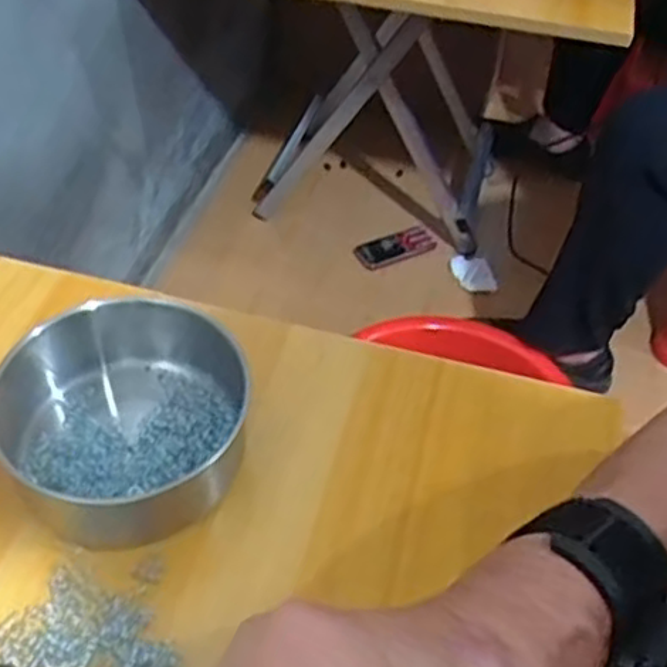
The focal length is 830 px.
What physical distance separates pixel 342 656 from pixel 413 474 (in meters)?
0.259

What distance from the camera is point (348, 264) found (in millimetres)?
1309

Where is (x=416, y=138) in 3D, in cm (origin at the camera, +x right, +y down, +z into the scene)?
(13.0, -30.8, 128.5)

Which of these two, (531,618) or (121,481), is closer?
(531,618)

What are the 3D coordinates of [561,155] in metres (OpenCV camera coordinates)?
(0.418, -0.328, 1.509)

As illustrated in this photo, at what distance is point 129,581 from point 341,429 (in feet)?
0.458

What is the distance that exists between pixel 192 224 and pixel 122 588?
1.097 meters

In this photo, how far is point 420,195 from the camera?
1471 millimetres

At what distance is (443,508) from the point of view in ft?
1.501

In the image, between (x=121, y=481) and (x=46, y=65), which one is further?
(x=46, y=65)

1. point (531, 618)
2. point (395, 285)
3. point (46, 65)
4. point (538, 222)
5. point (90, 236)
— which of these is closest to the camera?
point (531, 618)

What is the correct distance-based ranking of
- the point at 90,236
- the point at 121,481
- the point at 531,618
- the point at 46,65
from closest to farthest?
the point at 531,618 → the point at 121,481 → the point at 46,65 → the point at 90,236

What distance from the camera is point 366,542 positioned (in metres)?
0.444

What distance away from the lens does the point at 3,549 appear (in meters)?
0.422

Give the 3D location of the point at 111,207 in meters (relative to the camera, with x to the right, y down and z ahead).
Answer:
(-0.306, -0.173, 1.118)

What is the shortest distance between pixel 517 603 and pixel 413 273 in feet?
3.578

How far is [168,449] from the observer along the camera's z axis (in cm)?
45.6

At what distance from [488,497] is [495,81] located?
1.382 meters

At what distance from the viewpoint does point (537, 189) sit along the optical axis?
5.034 feet

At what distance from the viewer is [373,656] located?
216 millimetres

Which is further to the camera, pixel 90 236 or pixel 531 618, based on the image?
pixel 90 236

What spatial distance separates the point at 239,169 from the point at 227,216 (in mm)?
148

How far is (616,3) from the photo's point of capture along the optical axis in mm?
845
